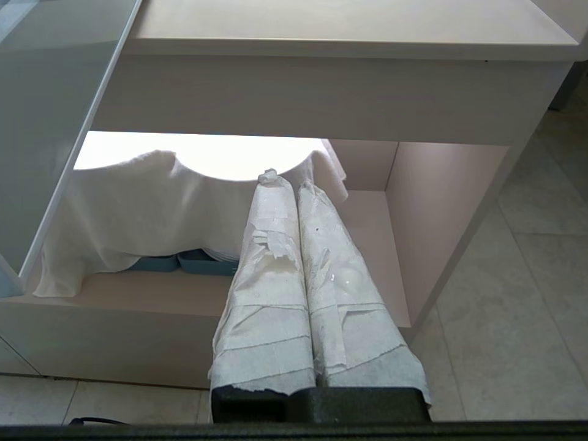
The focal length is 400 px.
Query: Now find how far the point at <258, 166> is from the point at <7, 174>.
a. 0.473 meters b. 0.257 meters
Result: a
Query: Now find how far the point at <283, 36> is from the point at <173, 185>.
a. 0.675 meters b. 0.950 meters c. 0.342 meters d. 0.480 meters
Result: c
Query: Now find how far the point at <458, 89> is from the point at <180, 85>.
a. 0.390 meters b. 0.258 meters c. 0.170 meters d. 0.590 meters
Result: b
